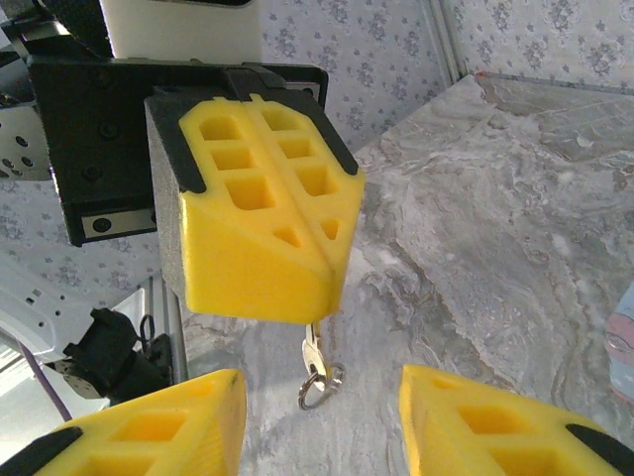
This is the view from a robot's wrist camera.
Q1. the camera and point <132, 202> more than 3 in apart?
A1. Yes

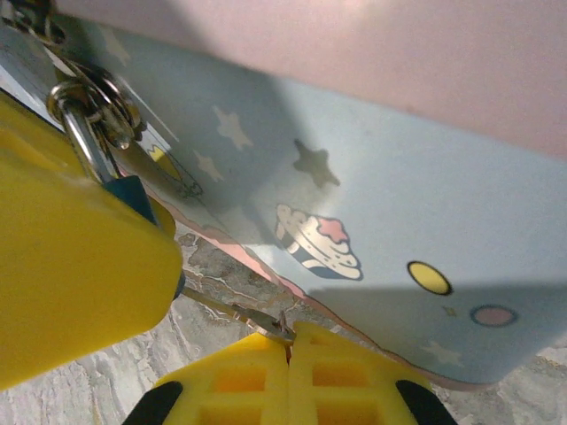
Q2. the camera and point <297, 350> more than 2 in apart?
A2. Yes

